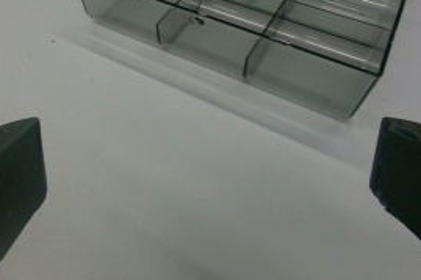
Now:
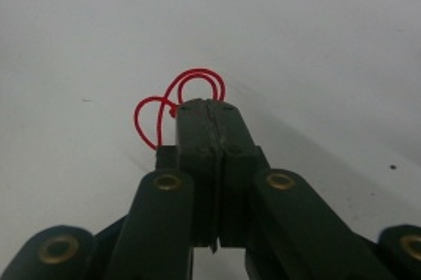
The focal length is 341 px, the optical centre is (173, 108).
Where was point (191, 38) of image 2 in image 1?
out of view
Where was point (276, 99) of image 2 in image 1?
[7, 24]
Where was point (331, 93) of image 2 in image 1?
[35, 20]
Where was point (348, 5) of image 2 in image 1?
out of view
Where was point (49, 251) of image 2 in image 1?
on the gripper
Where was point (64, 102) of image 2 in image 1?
out of view
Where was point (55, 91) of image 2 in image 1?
out of view
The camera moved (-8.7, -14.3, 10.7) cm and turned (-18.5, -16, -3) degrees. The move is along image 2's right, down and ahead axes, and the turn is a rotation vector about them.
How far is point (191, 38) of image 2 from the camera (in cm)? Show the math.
In image 1: out of view, so can't triangulate
Estimated depth ≈ 15.1 cm
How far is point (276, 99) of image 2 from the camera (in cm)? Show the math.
In image 1: (7, 24)
Lens distortion: small
With the camera's turn undone = (7, 24) rotated by (18.5, 16, 3) degrees = (107, -100)
Parallax in y = -100 − 99 = -199 px
Pixels from centre = -100 − 108 = -208 px
Depth = (focal length × move down − pixels from centre × move ahead) / parallax = (341 × (-14.3) − (-208) × 10.7) / (-199) = (-4876.3 − (-2225.6)) / (-199) = -2650.7 / (-199) = 13.3 cm
